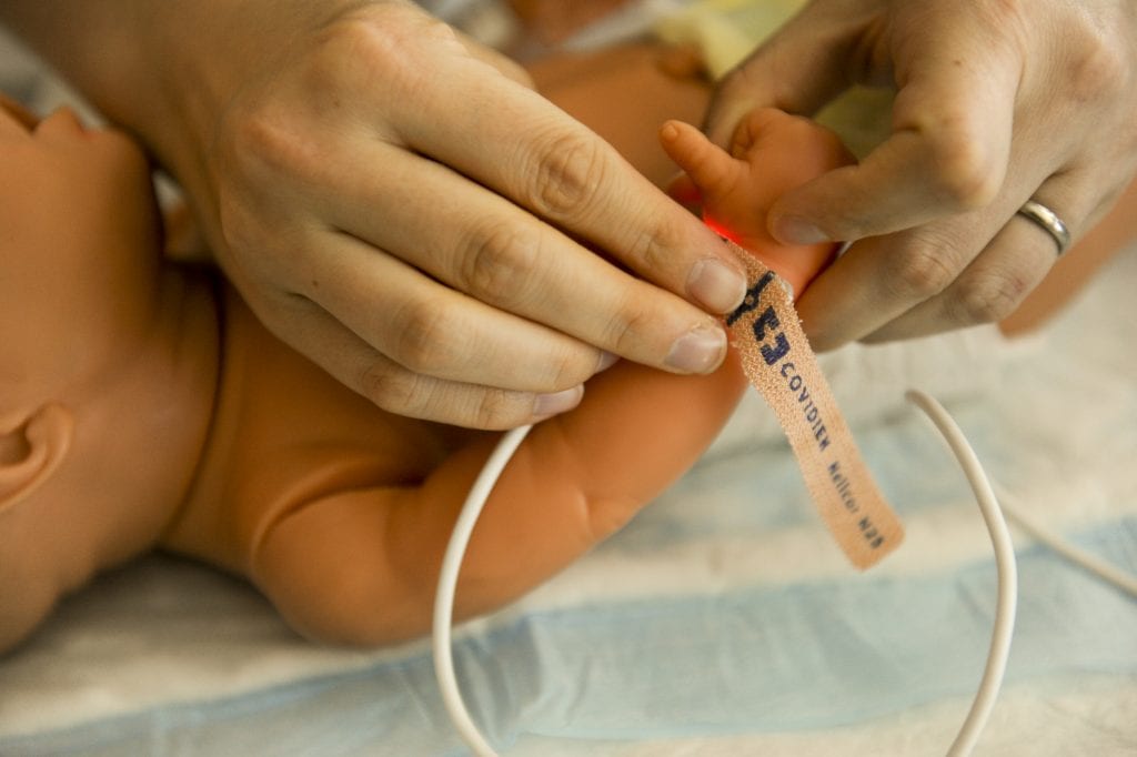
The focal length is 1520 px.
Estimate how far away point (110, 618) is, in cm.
38.5
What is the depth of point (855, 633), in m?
0.360
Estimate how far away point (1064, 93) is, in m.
0.314
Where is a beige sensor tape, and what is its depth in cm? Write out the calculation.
Location: (811, 416)
Edges: (731, 243), (877, 562)
Span in the image = √((877 - 731)² + (562 - 243)²) = 351 px
Actual span ≈ 7.3 cm
Distance = focal length · actual span / span in the image = 1520 · 7.3 / 351 = 31.6 cm
